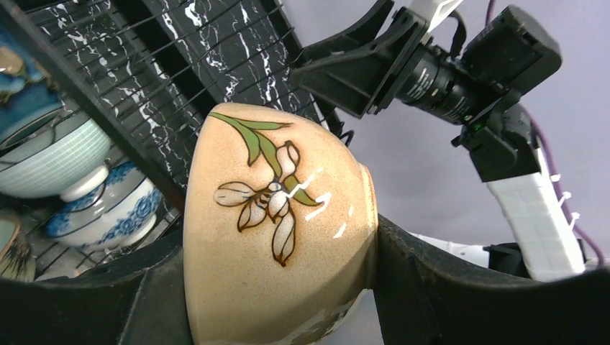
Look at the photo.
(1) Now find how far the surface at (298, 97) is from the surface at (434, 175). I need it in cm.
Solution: 38.4 cm
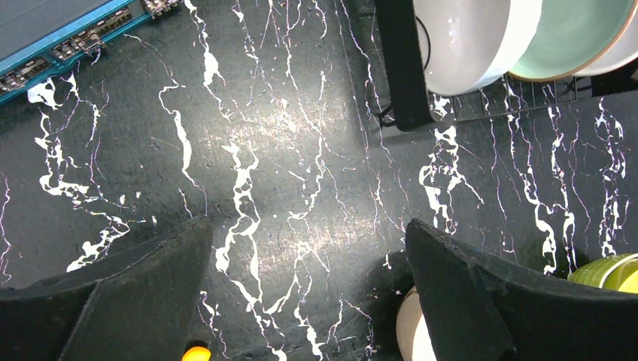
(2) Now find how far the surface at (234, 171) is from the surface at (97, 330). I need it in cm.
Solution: 21.5 cm
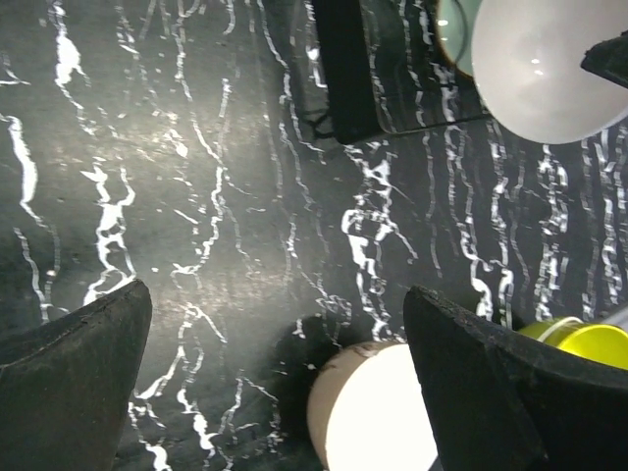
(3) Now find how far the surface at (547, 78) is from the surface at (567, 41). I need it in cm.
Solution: 2.5 cm
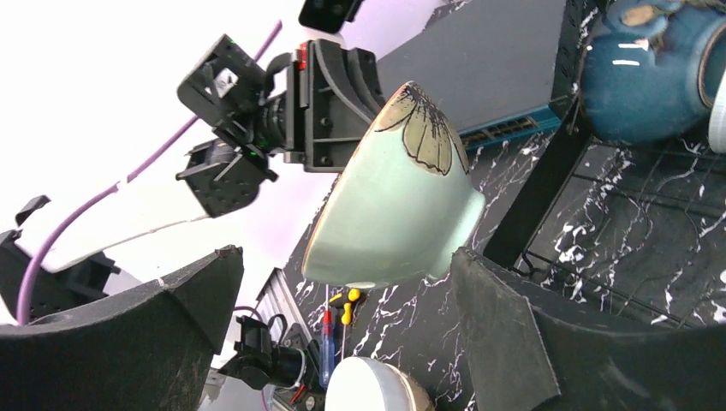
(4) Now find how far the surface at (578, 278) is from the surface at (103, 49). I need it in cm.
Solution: 80.0 cm
